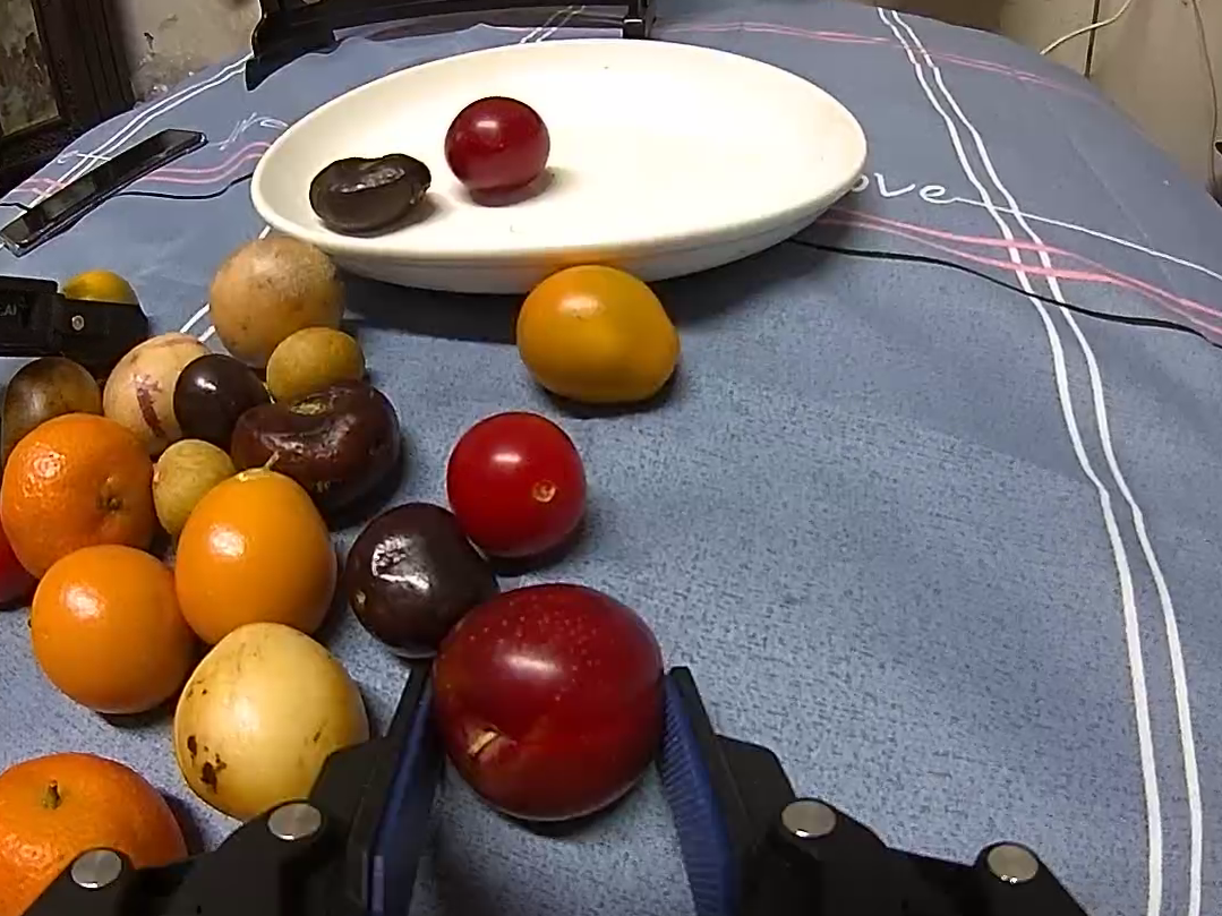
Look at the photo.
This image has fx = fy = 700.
Which of these is closer to the viewer: the plate or the small round red fruit near [517, 471]?
A) the small round red fruit B) the plate
Answer:
A
Tell me the distance from the camera to the orange oval fruit near [108, 630].
A) 12cm B) 24cm C) 6cm
Answer:
A
Could a parallel gripper set to 5cm close around the small round red fruit near [517, 471]?
A) No B) Yes
Answer:
B
